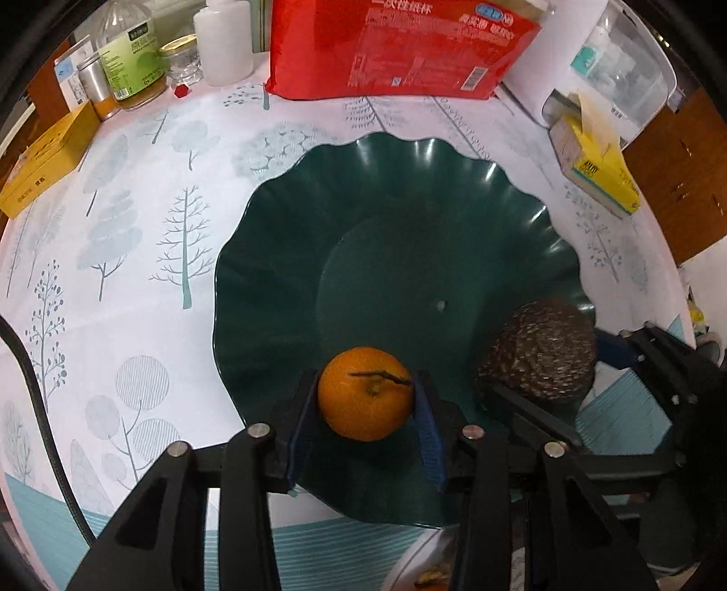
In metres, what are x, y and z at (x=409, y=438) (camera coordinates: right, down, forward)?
(0.024, 0.067, 0.131)

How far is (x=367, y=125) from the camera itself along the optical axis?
8.21 inches

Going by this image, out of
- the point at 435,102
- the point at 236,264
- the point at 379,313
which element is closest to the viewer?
the point at 236,264

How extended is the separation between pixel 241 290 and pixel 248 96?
0.750ft

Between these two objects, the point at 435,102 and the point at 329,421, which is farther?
the point at 435,102

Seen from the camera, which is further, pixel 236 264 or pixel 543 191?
pixel 543 191

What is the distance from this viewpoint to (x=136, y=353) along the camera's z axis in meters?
0.127

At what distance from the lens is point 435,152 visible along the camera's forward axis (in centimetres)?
17.7

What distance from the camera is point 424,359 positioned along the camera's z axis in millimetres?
147

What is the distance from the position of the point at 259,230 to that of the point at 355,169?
0.075 m

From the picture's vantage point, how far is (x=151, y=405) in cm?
12.0

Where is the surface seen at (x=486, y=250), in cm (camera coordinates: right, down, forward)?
(8.6, -4.0, 17.6)

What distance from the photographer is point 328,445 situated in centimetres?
11.6

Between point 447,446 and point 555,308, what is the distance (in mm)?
91

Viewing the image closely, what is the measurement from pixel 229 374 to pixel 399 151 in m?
0.173

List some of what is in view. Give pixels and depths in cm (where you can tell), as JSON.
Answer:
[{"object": "white container", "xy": [604, 68]}, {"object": "yellow tissue pack", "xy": [599, 167]}, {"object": "small jar", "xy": [181, 59]}, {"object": "dark green scalloped plate", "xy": [282, 254], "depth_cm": 14.4}, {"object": "red package", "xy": [400, 49]}, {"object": "white bottle", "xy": [223, 41]}]

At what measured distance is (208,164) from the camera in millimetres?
174

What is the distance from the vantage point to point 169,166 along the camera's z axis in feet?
0.554
